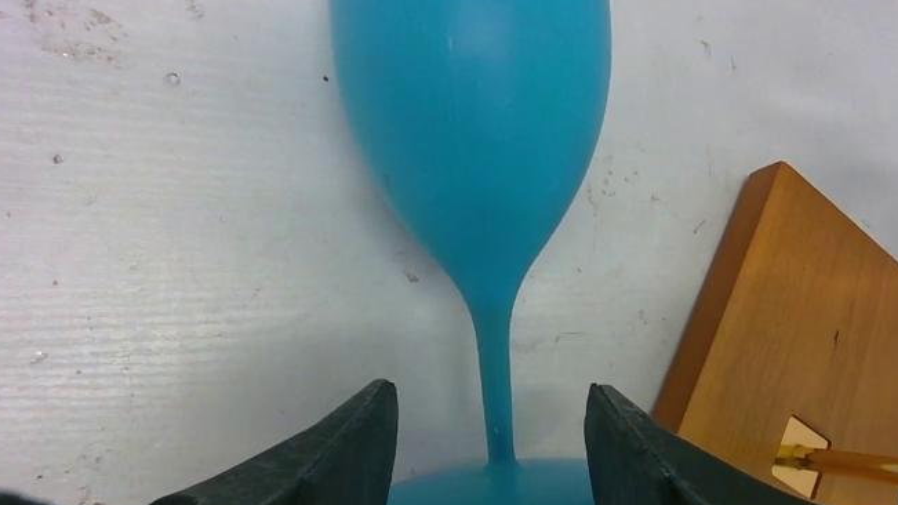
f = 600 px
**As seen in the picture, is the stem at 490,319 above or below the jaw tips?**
above

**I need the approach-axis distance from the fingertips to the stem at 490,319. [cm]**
2.4

